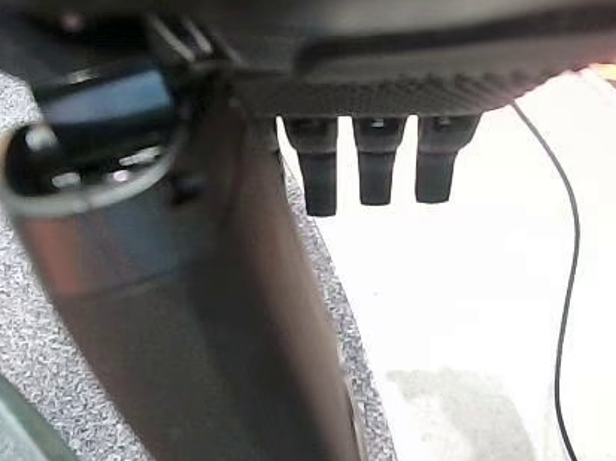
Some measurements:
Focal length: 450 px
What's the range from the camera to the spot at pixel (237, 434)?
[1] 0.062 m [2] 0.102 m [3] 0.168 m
1
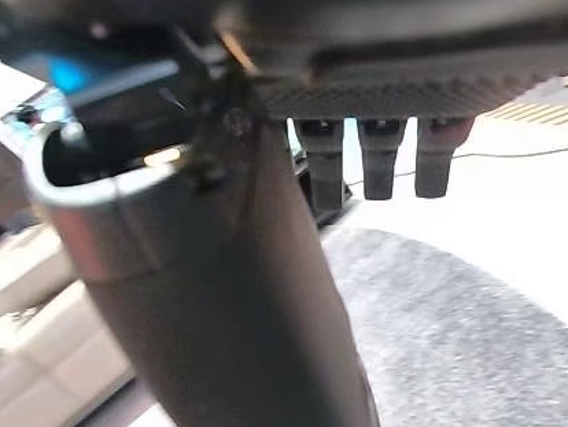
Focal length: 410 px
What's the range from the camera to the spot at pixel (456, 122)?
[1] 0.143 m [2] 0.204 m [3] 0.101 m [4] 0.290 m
3
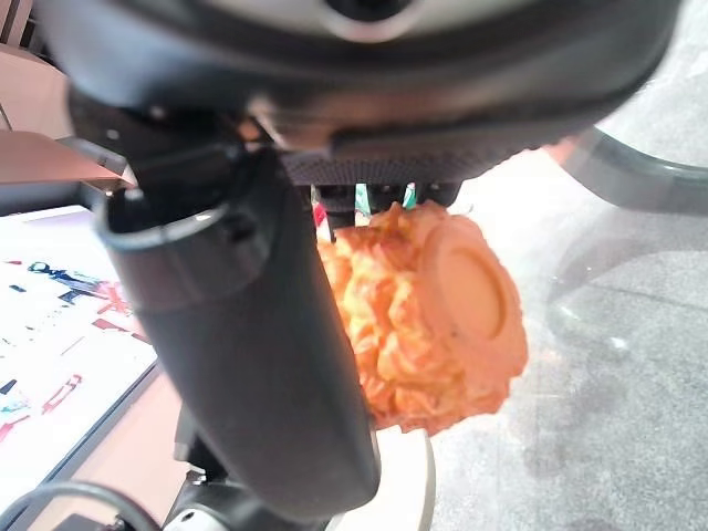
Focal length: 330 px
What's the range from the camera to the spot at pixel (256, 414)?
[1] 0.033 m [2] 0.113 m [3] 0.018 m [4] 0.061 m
4
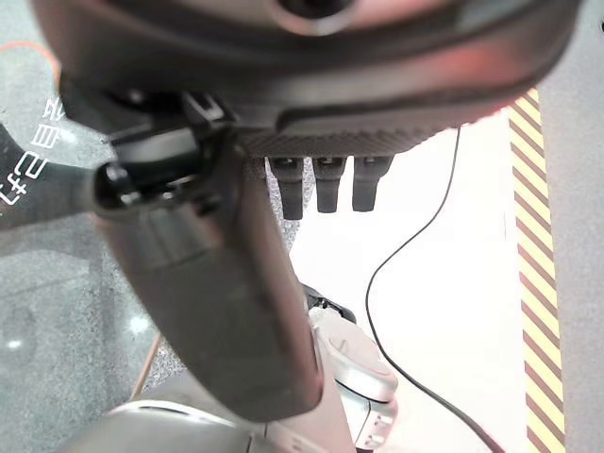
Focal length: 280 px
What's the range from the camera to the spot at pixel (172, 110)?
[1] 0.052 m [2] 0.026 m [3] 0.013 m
1
